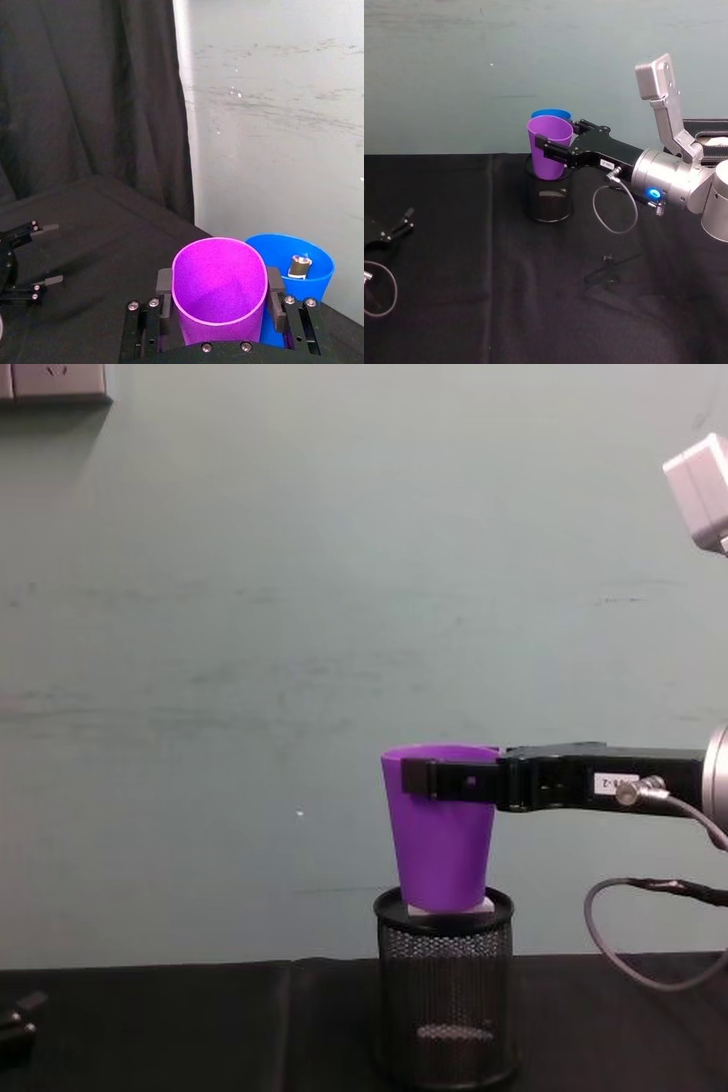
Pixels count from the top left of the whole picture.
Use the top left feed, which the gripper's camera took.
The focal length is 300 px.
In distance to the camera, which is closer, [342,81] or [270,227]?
[342,81]

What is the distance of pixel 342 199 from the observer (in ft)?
2.03

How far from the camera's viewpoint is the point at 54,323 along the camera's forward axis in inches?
15.84

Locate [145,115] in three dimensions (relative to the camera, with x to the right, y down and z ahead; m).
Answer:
(-0.104, -0.189, 0.859)

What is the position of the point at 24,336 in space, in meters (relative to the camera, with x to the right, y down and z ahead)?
(-0.202, 0.199, 0.391)

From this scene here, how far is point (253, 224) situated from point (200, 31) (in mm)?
551

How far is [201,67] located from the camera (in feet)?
2.68

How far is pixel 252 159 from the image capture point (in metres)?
0.79

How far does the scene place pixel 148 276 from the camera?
0.46 m

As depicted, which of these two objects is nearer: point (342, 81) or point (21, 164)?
point (342, 81)

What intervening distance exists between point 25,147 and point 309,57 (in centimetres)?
66.8

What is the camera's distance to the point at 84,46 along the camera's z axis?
71.8 cm

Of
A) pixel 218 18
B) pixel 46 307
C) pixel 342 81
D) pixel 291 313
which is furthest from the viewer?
pixel 218 18

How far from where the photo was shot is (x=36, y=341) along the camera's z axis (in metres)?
0.38

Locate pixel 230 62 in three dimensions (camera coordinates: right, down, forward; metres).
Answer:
(0.121, -0.294, 0.729)

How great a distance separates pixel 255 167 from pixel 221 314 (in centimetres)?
64.3

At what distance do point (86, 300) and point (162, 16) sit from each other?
68.7 centimetres

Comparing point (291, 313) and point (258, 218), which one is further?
point (258, 218)

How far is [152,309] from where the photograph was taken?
0.14 m

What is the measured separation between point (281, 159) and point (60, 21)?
596 millimetres

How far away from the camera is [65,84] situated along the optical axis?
0.73m

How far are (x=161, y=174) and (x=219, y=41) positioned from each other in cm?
41.4

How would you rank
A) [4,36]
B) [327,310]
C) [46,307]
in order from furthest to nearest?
[4,36]
[46,307]
[327,310]
